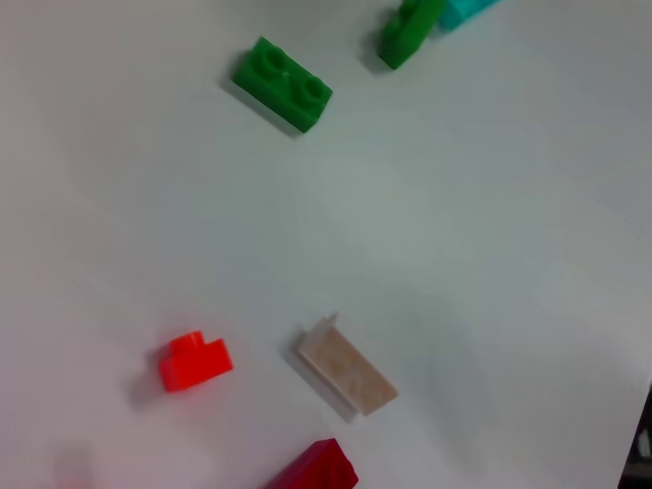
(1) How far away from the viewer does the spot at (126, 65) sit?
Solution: approximately 19.3 centimetres
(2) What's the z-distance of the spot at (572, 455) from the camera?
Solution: approximately 24.1 centimetres
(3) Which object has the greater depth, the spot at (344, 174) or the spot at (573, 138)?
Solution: the spot at (573, 138)
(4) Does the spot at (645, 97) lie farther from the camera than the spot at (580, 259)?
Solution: yes
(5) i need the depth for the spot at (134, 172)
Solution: approximately 18.6 centimetres
